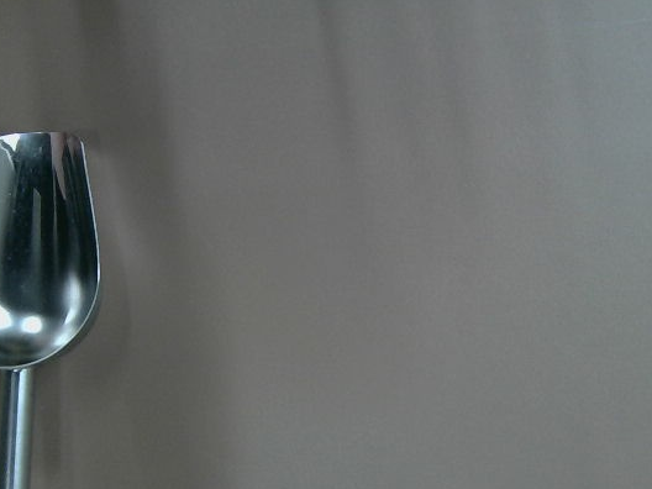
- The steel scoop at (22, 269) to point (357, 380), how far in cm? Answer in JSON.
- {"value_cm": 21.5}
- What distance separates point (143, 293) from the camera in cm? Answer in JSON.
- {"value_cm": 36.4}
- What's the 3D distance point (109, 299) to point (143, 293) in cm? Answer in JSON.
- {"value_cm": 2.3}
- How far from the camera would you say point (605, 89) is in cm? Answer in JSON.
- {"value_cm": 36.9}
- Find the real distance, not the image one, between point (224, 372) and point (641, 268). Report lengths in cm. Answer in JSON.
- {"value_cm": 27.4}
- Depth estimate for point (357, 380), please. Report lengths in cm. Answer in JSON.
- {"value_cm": 36.3}
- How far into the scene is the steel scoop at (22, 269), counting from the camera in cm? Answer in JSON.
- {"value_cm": 33.9}
